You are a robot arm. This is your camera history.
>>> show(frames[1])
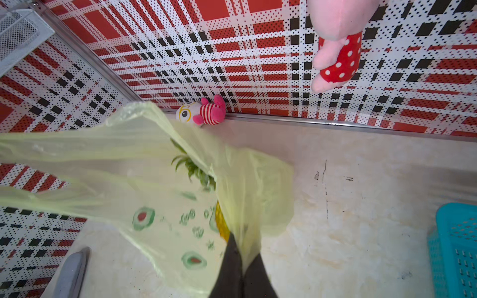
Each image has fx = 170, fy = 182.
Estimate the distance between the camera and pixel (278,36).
about 0.380 meters
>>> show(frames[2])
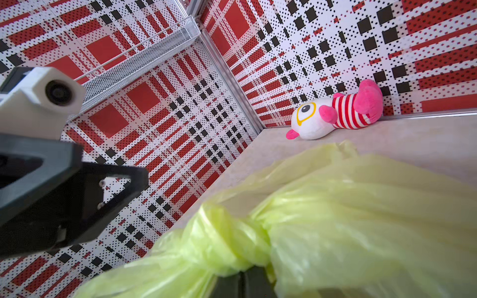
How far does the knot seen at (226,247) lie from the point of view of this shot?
about 0.067 meters
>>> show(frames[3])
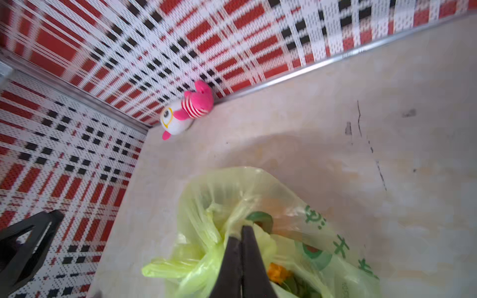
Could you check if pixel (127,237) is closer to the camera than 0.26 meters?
nope
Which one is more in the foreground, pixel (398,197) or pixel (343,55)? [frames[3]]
pixel (398,197)
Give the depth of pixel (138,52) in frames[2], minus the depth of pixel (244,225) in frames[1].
0.406 meters
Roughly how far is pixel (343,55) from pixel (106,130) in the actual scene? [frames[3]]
about 0.826 meters
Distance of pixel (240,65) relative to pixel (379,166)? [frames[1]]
about 0.446 meters
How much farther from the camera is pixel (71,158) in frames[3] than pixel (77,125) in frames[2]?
0.117 meters
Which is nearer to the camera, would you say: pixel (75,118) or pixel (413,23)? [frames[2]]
pixel (413,23)
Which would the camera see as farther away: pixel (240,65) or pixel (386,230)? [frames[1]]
pixel (240,65)
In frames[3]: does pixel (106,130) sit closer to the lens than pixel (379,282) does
nope
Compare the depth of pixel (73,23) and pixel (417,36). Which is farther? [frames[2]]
pixel (73,23)
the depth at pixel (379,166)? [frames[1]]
about 0.425 meters
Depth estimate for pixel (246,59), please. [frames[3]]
about 0.441 meters
